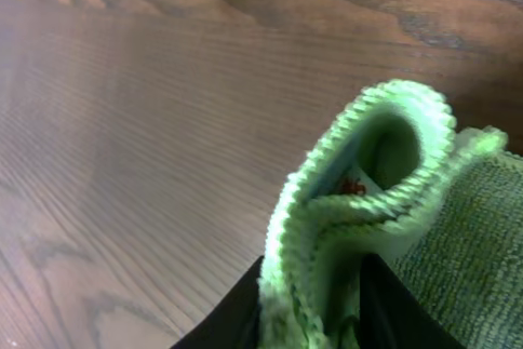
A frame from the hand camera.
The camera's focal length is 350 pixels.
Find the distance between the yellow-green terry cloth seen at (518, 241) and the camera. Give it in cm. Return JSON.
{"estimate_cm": 10.3}
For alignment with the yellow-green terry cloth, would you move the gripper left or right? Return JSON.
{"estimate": "right"}
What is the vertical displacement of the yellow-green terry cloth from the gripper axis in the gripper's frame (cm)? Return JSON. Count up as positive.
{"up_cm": 0.4}
